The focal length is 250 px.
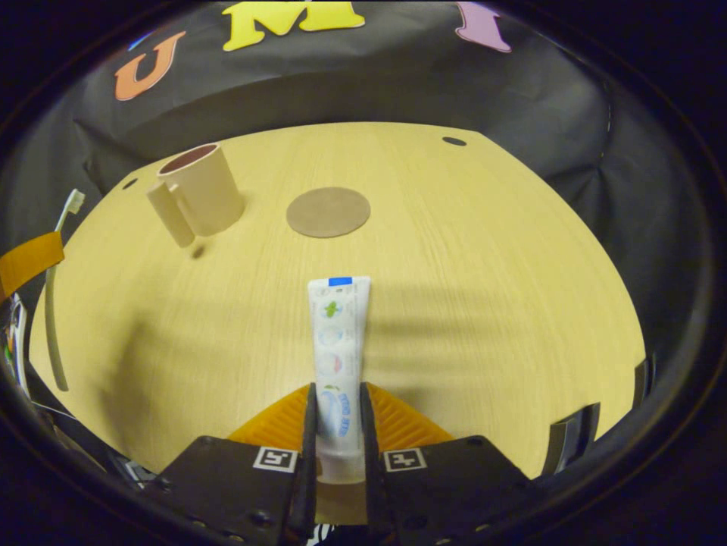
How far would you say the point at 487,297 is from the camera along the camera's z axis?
7.49 inches

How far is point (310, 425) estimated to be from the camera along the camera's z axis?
0.090 meters

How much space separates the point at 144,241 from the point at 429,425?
1.324 ft

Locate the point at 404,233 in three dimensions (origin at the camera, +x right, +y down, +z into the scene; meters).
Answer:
(0.042, -0.044, 0.239)

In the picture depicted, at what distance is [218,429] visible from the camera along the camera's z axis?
11.5 centimetres

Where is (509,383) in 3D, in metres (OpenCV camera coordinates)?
(0.113, 0.093, 0.142)

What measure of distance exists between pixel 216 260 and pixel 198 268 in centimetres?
2.3

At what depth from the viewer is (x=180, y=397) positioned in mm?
125

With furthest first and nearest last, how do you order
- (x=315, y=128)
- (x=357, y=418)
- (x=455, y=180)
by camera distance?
(x=315, y=128)
(x=455, y=180)
(x=357, y=418)

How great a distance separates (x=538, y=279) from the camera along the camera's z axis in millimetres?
201

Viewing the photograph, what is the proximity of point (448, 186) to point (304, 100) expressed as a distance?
1.493 feet

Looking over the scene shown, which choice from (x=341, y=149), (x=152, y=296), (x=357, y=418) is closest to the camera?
(x=357, y=418)

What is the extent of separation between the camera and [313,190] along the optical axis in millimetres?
287

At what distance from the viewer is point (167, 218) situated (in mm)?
165

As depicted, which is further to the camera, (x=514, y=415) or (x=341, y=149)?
(x=341, y=149)

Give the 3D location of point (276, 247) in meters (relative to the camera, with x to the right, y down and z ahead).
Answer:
(-0.085, -0.029, 0.225)

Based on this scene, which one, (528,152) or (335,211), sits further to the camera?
(528,152)

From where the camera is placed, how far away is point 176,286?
19.4 centimetres

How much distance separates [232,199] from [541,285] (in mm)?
347

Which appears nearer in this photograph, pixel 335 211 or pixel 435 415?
pixel 435 415

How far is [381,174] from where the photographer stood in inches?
12.44

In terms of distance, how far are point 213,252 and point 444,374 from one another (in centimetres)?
25.1

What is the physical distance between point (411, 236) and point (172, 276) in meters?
0.258
